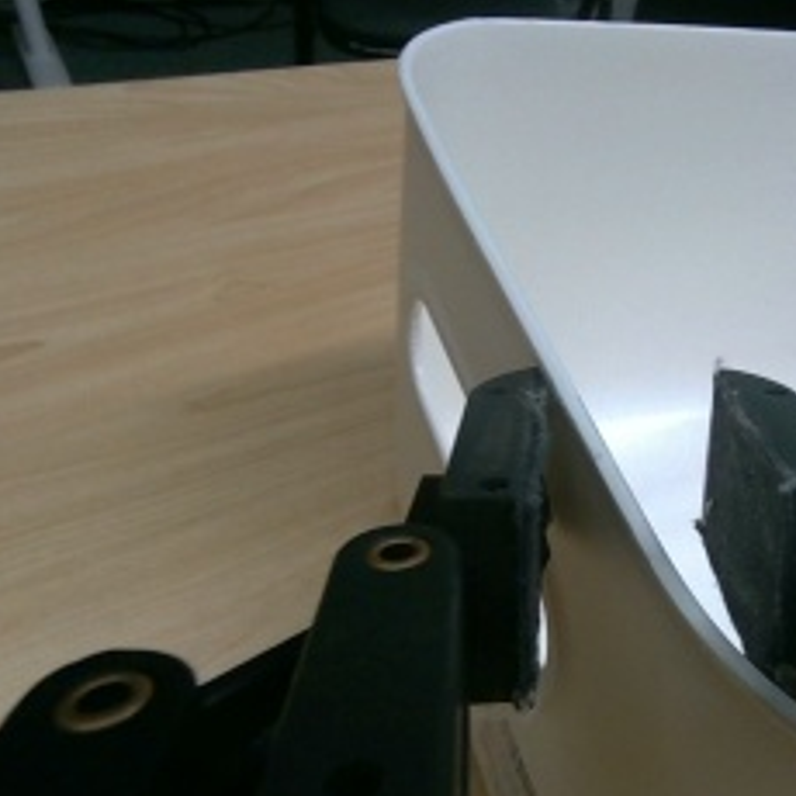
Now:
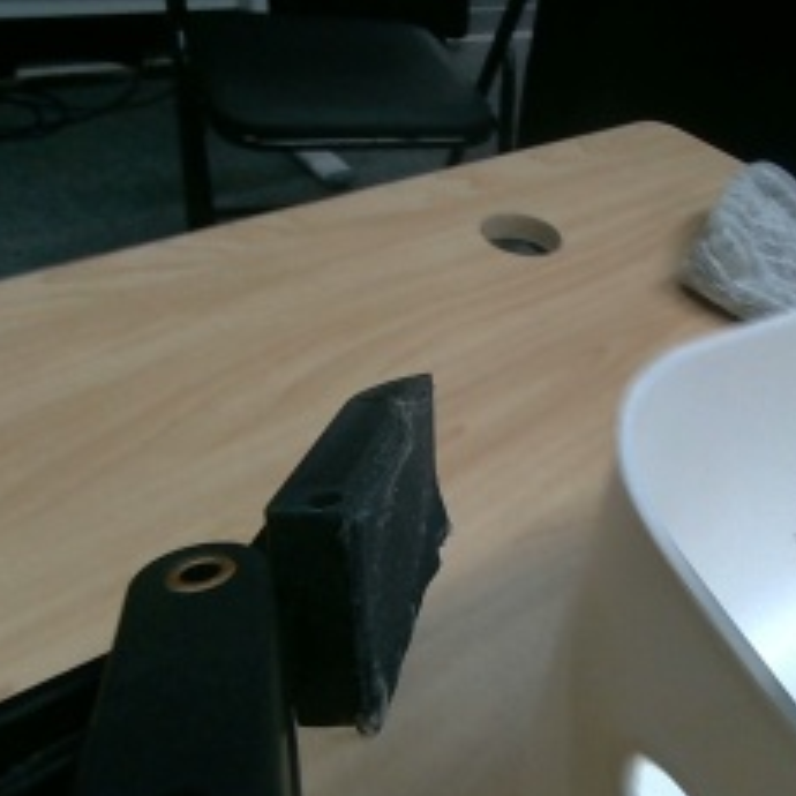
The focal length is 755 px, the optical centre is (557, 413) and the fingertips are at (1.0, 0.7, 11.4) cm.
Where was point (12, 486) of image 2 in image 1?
[71, 220]
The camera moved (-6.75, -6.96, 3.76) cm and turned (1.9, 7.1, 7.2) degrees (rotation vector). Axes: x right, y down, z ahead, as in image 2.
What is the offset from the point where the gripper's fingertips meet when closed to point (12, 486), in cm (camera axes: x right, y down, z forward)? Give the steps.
Same point in image 1: (71, 220)
Lens distortion: small
With the camera's turn undone = (71, 220) rotated by (-1.9, -7.1, -7.2) degrees = (-91, 303)
Disparity in y = 303 - 486 = -183 px
Pixels from centre = 303 - 413 = -110 px
Depth = (focal length * move down - pixels from centre * move ahead) / disparity = (755 * (-6.96) - (-110) * 3.76) / (-183) = (-5254.8 - (-413.6)) / (-183) = -4841.2 / (-183) = 26.5 cm
Right of the camera ≈ -19.4 cm
Down from the camera ≈ 2.6 cm
From the fingertips = (right, down, depth) - fingertips = (-19.4, 2.6, 26.5) - (1.0, 0.7, 11.4) = (-20.4, 1.9, 15.1) cm
Between the fingers? no
